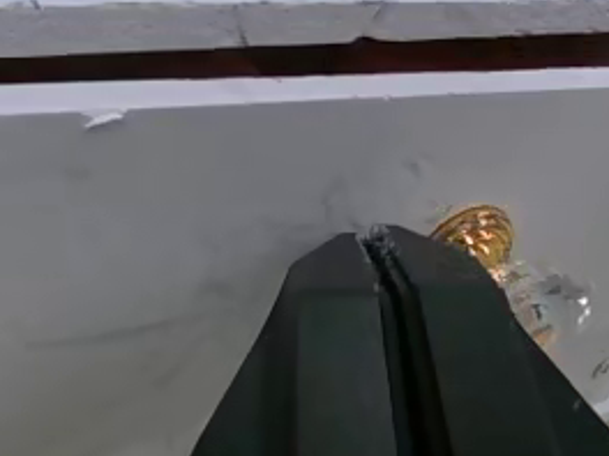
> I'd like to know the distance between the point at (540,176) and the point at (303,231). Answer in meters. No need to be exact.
0.03m.
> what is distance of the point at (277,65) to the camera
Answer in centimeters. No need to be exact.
10cm.
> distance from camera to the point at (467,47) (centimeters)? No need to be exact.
11cm.
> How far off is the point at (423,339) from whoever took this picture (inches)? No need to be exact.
3in.
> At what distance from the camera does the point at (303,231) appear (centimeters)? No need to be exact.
10cm.
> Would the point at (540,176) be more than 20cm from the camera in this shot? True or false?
False.
